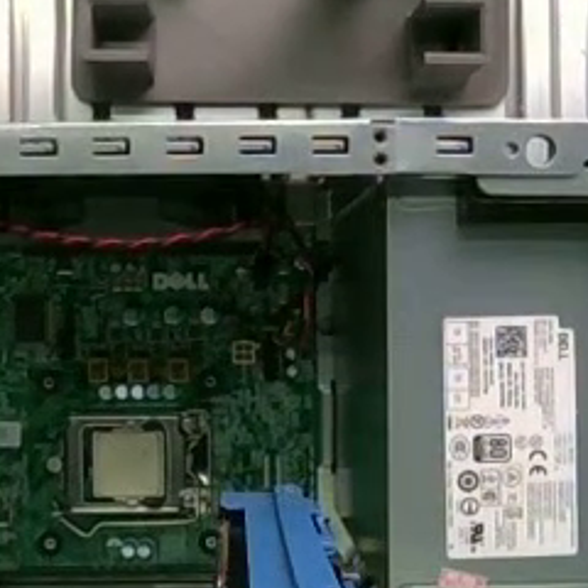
<question>How wide is the white sticker @ [510, 398], so I know how far to open the claw (centimetres)?</question>
<answer>4.2 cm</answer>
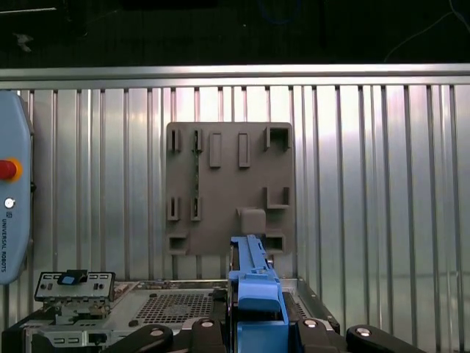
<question>How wide is the grey slotted fixture plate @ [242, 161], so I know how far to open the claw (centimetres)?</question>
<answer>20.4 cm</answer>
